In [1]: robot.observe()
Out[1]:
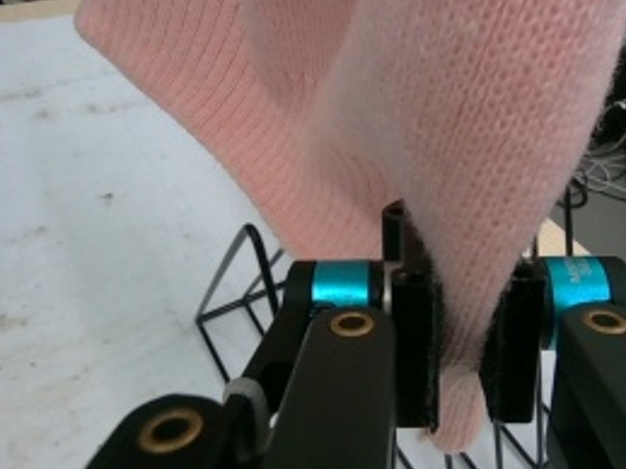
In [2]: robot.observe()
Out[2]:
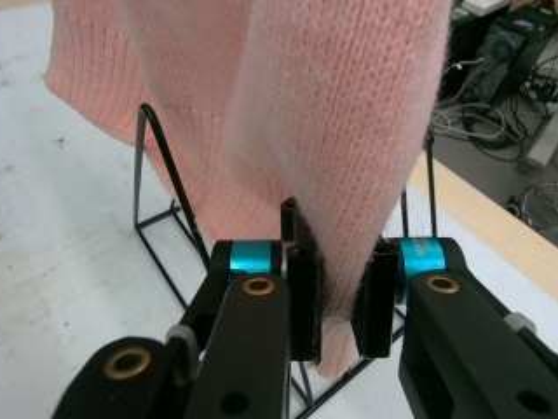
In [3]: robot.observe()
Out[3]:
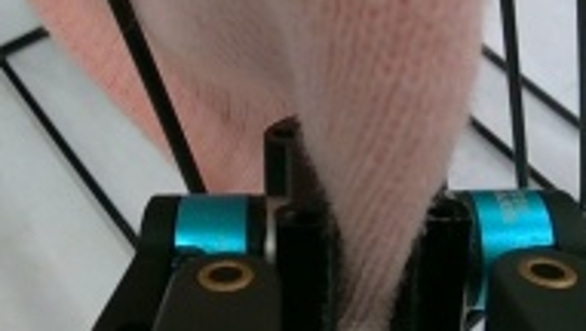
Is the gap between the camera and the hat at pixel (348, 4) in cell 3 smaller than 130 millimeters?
Yes
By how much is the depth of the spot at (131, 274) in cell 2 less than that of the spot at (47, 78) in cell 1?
243 millimeters
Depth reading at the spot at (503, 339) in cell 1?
Approximately 84 millimeters
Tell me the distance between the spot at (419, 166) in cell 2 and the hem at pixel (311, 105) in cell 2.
Approximately 358 millimeters
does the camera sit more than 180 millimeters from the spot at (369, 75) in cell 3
No
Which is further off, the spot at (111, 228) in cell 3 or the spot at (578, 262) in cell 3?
The spot at (111, 228) in cell 3
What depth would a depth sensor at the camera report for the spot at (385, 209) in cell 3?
Approximately 83 millimeters
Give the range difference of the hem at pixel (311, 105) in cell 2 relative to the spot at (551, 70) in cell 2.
Approximately -1733 millimeters
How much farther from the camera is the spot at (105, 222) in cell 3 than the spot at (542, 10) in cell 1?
164 millimeters
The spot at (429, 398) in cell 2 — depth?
Approximately 70 millimeters
